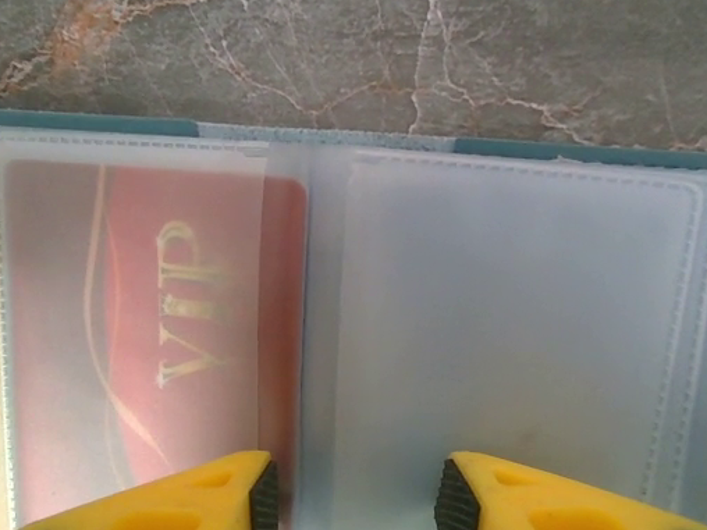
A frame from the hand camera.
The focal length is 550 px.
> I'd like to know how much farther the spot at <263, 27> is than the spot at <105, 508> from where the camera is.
My estimate is 0.9 in.
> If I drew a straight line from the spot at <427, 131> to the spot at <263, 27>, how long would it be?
About 1.3 in, straight-line.
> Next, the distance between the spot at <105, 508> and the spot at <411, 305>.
Looks like 2.1 in.
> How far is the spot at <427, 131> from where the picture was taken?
3.5 in from the camera.
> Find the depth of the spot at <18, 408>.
I'd estimate 4.2 in.
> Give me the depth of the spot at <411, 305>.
3.6 in from the camera.
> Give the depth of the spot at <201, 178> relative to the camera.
The camera is 3.7 in from the spot at <201, 178>.
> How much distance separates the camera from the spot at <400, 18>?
Maybe 3.5 in.
